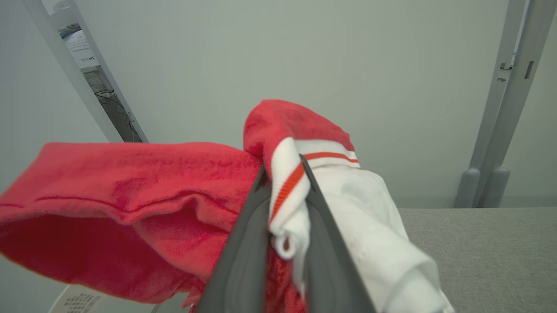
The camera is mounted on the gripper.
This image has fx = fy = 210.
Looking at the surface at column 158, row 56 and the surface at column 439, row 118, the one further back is the surface at column 158, row 56.
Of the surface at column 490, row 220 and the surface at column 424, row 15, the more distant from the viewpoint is the surface at column 424, row 15.
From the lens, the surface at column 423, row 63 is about 42.5 centimetres away.
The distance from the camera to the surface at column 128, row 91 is 60.1 centimetres.
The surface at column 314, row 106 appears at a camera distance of 53.3 centimetres.
